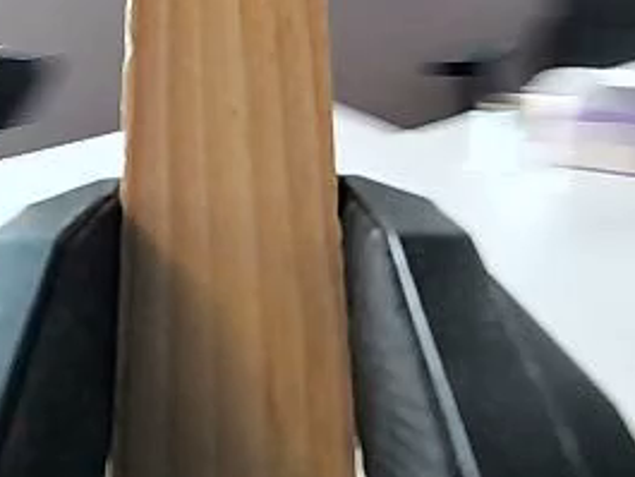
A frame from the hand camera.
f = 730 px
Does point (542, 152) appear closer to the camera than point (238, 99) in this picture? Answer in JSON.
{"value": false}
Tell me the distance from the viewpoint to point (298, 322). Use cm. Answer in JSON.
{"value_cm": 8.7}
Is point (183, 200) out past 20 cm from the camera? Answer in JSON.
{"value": false}
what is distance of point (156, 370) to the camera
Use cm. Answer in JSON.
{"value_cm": 8.4}
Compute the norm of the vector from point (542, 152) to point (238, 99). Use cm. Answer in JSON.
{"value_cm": 76.5}
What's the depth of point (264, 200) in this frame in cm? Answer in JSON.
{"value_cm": 8.9}
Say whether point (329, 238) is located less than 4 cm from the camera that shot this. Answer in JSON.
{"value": false}
